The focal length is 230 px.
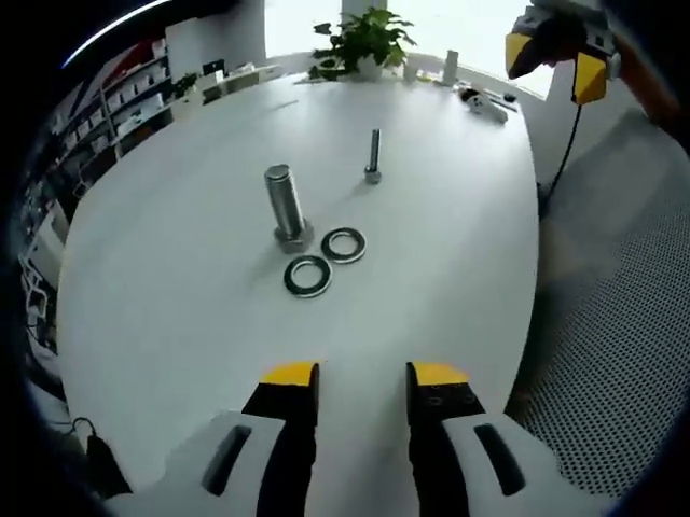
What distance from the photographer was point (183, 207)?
213mm

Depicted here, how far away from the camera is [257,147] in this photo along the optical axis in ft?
0.97

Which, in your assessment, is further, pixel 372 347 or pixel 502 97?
pixel 502 97

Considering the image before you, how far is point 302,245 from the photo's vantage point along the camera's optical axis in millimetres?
174

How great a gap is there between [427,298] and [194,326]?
0.571ft

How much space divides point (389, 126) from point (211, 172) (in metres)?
0.30

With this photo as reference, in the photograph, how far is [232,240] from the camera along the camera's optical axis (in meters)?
0.18

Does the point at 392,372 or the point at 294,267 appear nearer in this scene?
the point at 392,372

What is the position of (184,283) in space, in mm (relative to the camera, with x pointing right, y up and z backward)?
(-149, -19, -153)

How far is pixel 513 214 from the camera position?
0.720 feet

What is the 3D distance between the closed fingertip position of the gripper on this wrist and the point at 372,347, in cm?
1.5

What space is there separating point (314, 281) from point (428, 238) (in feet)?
0.34

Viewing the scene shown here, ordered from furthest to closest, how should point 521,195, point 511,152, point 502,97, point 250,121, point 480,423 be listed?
point 502,97 → point 250,121 → point 511,152 → point 521,195 → point 480,423

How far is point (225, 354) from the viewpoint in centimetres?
12.4

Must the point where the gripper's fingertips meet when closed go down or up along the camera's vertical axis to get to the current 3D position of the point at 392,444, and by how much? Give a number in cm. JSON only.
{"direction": "down", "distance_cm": 5.3}

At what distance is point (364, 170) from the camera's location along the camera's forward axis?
9.00 inches

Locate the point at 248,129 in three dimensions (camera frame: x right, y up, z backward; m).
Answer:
(-0.215, 0.257, -0.352)

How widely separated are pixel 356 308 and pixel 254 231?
11.6 cm

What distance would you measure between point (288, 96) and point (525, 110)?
2080 millimetres

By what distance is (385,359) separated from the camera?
0.13 metres

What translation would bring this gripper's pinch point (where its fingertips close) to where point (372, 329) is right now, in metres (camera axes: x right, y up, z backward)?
(0.011, 0.007, -0.017)

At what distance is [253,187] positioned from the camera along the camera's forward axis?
22.9 centimetres

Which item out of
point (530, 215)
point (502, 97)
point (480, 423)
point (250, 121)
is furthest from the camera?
point (502, 97)

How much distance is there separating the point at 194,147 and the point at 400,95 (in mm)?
566

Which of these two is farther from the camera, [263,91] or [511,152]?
[263,91]

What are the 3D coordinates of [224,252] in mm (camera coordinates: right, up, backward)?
(-117, 8, -174)

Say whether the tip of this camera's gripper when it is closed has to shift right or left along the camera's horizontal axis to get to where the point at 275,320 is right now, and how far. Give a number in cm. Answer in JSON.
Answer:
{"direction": "left", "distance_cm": 5.3}
